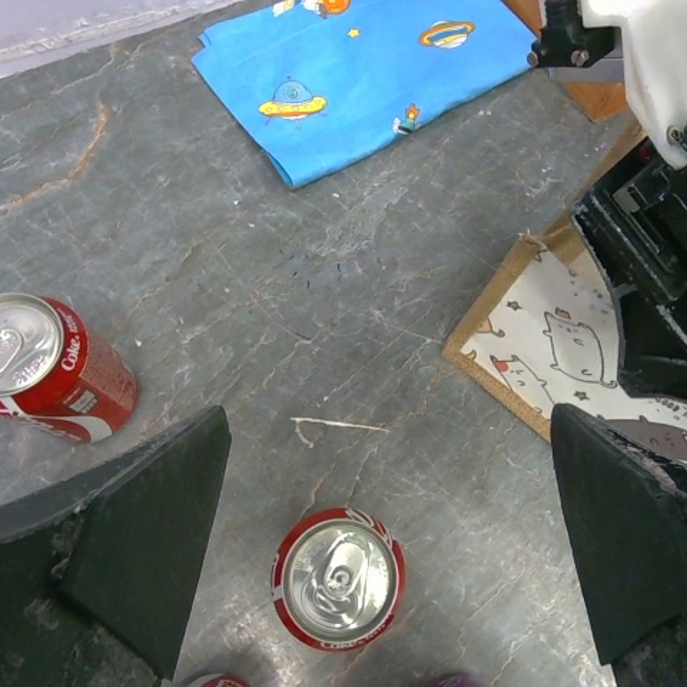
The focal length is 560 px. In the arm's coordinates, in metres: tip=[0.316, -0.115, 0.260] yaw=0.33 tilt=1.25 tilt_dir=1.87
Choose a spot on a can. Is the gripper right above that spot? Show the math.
Can: pixel (25, 361)
Where the gripper would land: (354, 503)
Error right in the picture ≈ -0.166 m
Error up in the picture ≈ 0.055 m
Picture right, in the arm's axes = (cos(yaw), sin(yaw)) = (cos(0.33), sin(0.33)) = (0.946, 0.324)
Picture up, in the arm's axes = (-sin(yaw), cos(yaw)) = (-0.324, 0.946)
Move = error right · picture right + error up · picture up = -0.166 · (0.946, 0.324) + 0.055 · (-0.324, 0.946) = (-0.175, -0.002) m
Target = tip + move = (0.316, -0.115) + (-0.175, -0.002) = (0.141, -0.117) m
Distance to move = √((-0.175)² + (-0.002)²) = 0.175 m
Lined up (within 0.02 m)? 0.175 ≥ 0.02, so no
